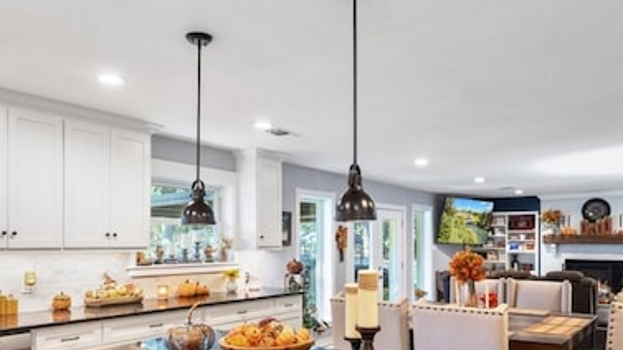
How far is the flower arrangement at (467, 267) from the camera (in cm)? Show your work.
Endpoints: (448, 265), (485, 265)
Physical size ~ 28.1 cm
Apparent size = 485 - 448 = 37 px
Focal length ~ 510 px
Distance = focal length * physical size / apparent size = 510 * 28.1 / 37 = 387.3 cm
